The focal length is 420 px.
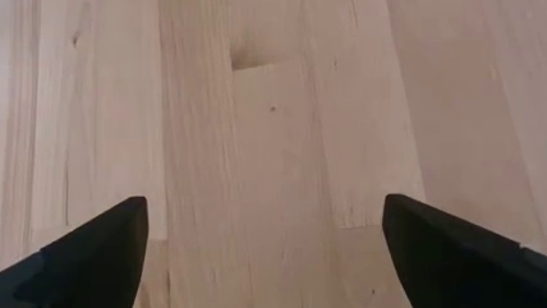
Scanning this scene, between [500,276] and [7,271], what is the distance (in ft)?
0.263

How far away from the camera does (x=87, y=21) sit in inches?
10.99

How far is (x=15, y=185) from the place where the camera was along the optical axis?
260mm

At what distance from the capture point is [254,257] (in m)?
0.225

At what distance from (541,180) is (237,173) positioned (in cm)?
15.1

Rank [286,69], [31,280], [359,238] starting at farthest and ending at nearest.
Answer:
[286,69], [359,238], [31,280]

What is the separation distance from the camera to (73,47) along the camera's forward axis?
0.906 feet

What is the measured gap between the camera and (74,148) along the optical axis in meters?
0.258

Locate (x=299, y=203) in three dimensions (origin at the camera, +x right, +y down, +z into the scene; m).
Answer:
(0.013, 0.027, 0.228)

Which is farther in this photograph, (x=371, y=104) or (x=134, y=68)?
(x=134, y=68)

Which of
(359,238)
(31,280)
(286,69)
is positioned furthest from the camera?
(286,69)

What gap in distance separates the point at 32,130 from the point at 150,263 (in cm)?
12.6

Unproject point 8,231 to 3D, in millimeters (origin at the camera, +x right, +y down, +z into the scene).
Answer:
(-171, 51, 253)

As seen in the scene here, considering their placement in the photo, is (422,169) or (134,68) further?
(134,68)

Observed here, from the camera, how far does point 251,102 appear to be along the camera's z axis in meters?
0.245

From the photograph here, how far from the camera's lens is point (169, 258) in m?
0.232

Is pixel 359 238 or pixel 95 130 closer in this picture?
pixel 359 238

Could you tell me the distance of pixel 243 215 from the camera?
231mm

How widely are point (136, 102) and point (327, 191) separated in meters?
0.131

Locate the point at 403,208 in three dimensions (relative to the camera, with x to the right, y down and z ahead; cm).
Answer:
(3.1, 1.3, 10.4)

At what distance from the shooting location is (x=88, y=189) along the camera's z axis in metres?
0.250

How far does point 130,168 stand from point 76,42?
0.340 ft

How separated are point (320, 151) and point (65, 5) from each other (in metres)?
0.211
